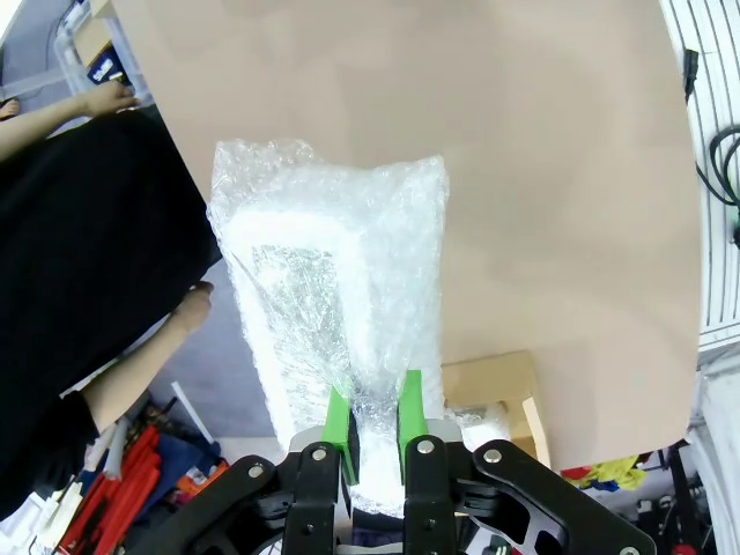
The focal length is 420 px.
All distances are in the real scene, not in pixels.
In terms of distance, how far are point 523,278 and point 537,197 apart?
0.339 ft

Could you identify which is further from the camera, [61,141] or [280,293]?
[61,141]

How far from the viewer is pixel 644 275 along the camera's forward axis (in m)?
0.438

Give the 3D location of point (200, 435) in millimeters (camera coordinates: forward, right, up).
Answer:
(2741, -1255, -1094)

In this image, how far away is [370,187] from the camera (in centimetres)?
13.4

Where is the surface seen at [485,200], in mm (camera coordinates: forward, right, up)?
(446, 123, 92)

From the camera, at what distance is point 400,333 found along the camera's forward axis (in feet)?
0.440

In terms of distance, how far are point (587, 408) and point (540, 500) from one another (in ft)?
1.900

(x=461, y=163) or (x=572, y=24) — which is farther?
(x=461, y=163)

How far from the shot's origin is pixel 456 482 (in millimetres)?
97

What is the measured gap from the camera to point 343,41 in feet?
1.268

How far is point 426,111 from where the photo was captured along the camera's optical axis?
1.341 feet

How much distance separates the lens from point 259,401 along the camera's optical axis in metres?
2.305

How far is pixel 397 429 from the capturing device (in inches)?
5.17

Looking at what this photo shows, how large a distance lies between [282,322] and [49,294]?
17.12 inches

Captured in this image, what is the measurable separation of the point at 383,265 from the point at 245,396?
2.391 metres

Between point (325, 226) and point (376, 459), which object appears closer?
point (325, 226)

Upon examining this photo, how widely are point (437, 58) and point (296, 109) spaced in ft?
0.543

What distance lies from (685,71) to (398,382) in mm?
572

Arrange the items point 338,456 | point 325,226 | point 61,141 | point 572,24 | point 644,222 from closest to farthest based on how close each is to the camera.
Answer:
point 338,456
point 325,226
point 572,24
point 644,222
point 61,141

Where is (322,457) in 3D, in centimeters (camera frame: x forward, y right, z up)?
(10.3, -1.3, -4.5)

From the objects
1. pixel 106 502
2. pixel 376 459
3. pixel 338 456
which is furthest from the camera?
pixel 106 502

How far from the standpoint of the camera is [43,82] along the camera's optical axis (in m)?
1.307
